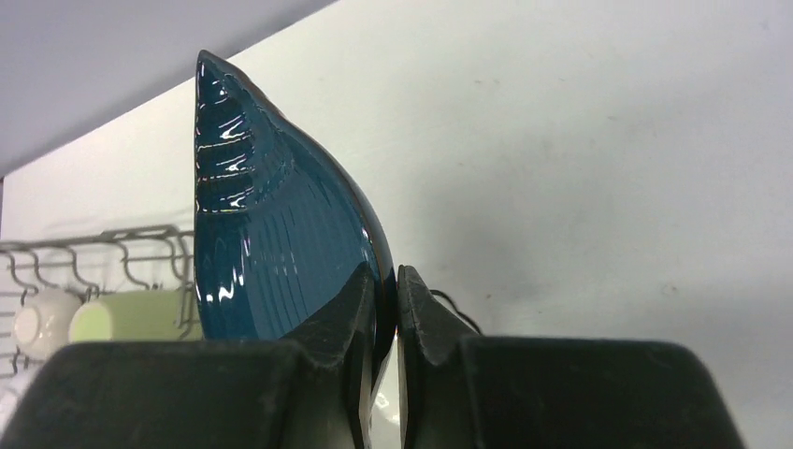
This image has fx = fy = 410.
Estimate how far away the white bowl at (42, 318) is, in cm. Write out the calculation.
True size ≈ 9.3 cm
Edges: (31, 357), (55, 289)
Size in pixels = √((55 − 31)² + (357 − 289)²) = 72 px
Distance = focal length × true size ÷ size in pixels = 410 × 9.3 ÷ 72 = 53.0 cm
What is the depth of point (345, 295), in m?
0.108
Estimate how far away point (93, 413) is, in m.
0.030
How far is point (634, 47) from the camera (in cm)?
32.6
